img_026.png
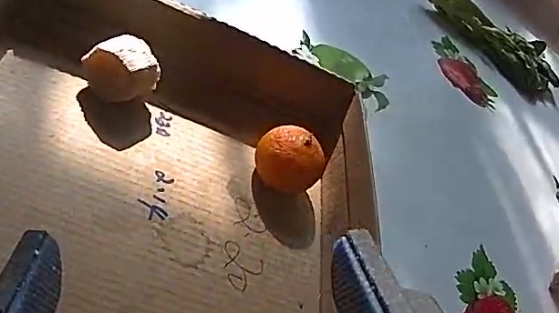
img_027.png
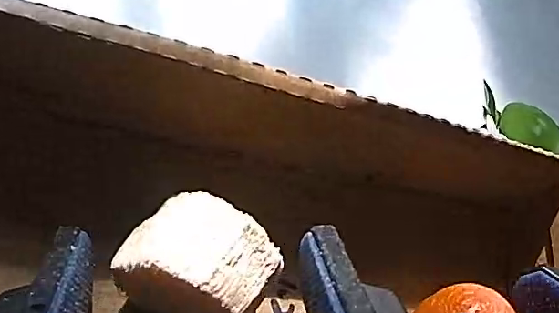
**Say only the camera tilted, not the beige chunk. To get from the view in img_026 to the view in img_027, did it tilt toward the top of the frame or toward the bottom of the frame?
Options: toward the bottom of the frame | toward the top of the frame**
toward the top of the frame

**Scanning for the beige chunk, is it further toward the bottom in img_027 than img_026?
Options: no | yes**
yes

